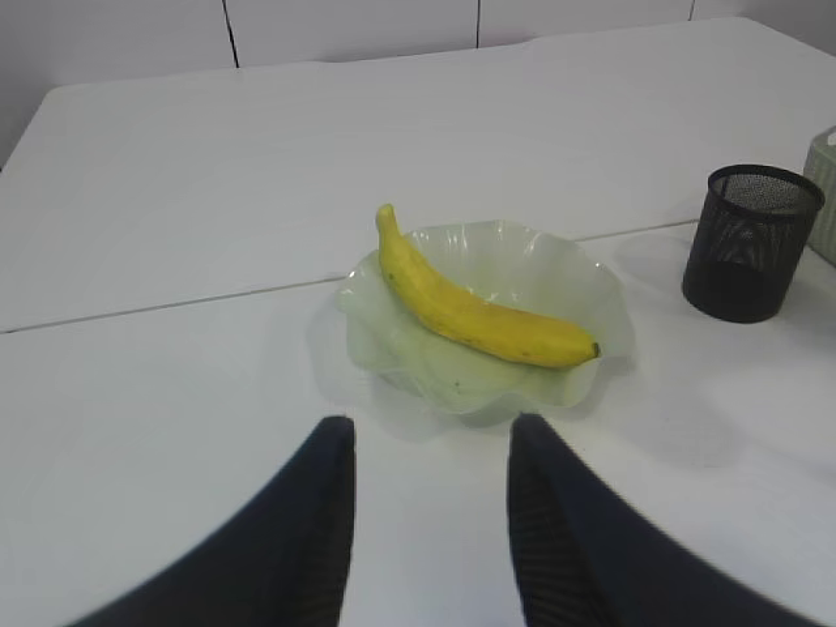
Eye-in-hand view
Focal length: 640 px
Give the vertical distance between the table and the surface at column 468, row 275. 2.0 cm
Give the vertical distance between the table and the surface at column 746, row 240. 7.8 cm
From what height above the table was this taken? 36.1 cm
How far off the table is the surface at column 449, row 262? 3.1 cm
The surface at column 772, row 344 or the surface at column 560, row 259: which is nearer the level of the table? The surface at column 772, row 344
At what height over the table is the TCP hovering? 26.1 cm
